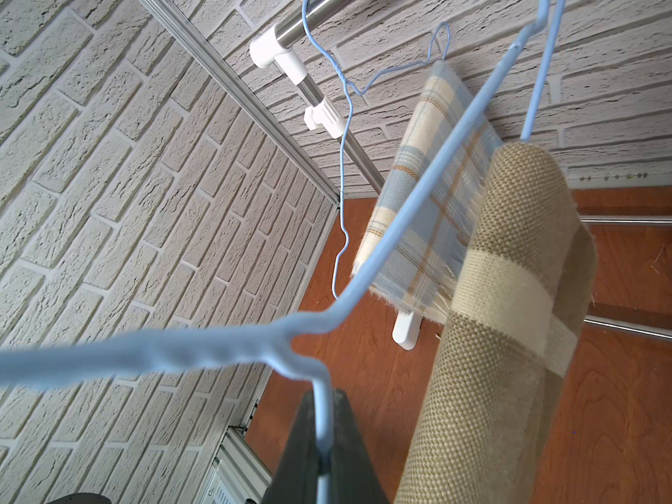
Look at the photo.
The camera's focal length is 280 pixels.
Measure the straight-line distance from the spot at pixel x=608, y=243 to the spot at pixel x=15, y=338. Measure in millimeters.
1015
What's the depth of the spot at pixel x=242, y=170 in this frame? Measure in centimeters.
74.4
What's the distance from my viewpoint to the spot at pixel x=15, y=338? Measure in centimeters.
47.5
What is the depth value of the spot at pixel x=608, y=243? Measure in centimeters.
47.7
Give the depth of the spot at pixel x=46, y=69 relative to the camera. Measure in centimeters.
46.9
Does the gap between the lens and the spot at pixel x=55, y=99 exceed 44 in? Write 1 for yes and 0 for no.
0
